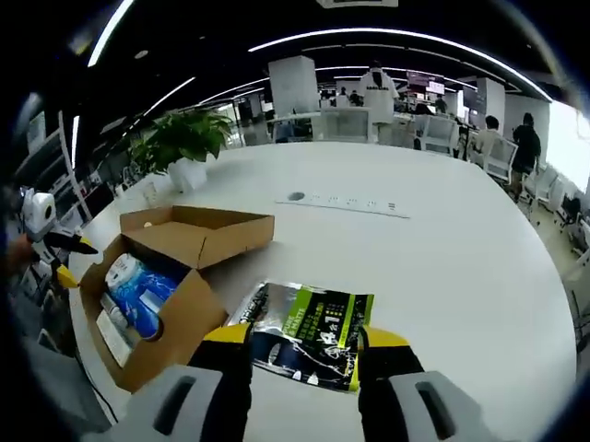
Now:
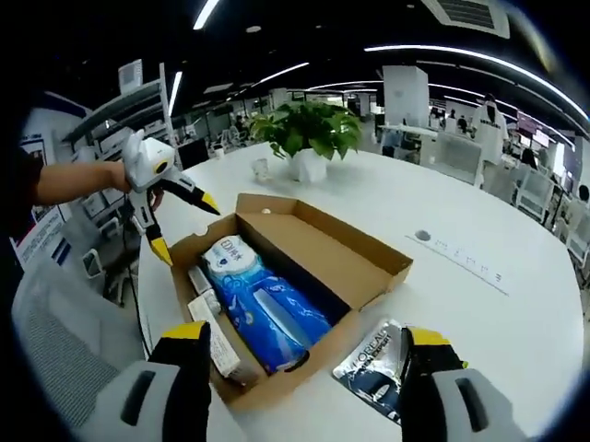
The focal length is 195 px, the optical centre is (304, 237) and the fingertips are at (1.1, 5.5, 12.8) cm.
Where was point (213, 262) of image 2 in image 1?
[109, 280]
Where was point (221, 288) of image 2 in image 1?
[119, 300]
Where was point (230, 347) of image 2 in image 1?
[124, 343]
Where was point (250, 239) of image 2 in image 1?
[136, 252]
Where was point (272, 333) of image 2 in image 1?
[148, 317]
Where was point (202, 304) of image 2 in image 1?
[104, 317]
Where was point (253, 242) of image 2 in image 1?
[138, 253]
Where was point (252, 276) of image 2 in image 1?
[137, 280]
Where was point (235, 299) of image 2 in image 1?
[127, 304]
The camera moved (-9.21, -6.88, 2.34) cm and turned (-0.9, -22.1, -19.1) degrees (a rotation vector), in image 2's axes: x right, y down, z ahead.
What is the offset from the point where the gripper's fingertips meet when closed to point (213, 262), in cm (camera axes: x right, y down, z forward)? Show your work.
Match in image 1: (109, 280)
Lens distortion: too large to triangulate
Depth ≈ 28.9 cm
Right of the camera ≈ -14.7 cm
Down from the camera ≈ 4.1 cm
From the fingertips = (right, down, depth) − fingertips = (-14.7, 4.1, 28.9) − (1.1, 5.5, 12.8) = (-15.8, -1.4, 16.1) cm
Between the fingers? no
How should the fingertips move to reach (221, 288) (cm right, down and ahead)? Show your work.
Match in image 1: (119, 300)
Lens distortion: too large to triangulate
Depth ≈ 26.5 cm
Right of the camera ≈ -12.3 cm
Down from the camera ≈ 7.7 cm
From the fingertips = (right, down, depth) − fingertips = (-12.3, 7.7, 26.5) − (1.1, 5.5, 12.8) = (-13.4, 2.2, 13.7) cm
Between the fingers? no
